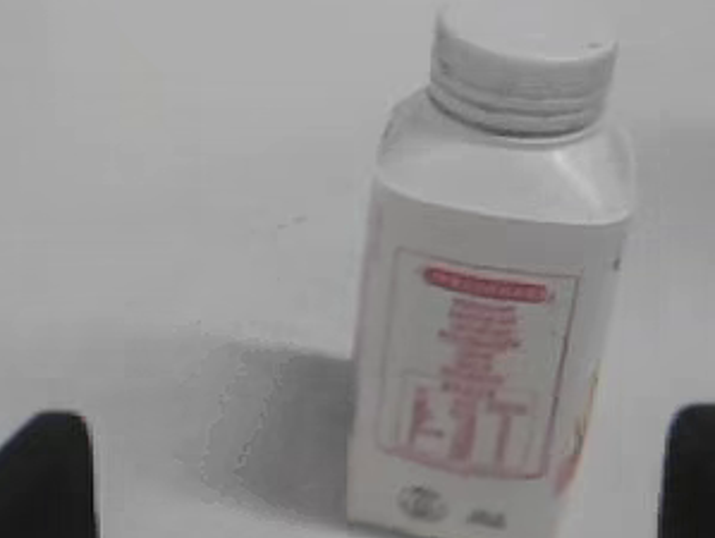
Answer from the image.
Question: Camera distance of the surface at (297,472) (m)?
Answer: I'd estimate 0.318 meters.

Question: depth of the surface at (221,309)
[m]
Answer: Around 0.373 meters.

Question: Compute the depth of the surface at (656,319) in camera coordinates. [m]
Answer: Somewhere near 0.395 meters.

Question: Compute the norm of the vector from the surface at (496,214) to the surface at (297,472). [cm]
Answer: Looks like 10.6 centimeters.

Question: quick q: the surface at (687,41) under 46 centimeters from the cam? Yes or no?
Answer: no

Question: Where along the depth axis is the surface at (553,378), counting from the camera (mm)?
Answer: I'd estimate 267 millimeters.

